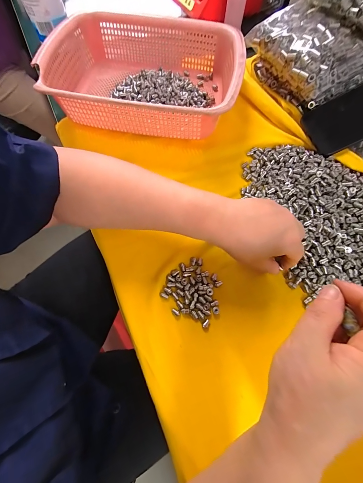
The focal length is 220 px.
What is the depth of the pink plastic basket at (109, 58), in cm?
35.8
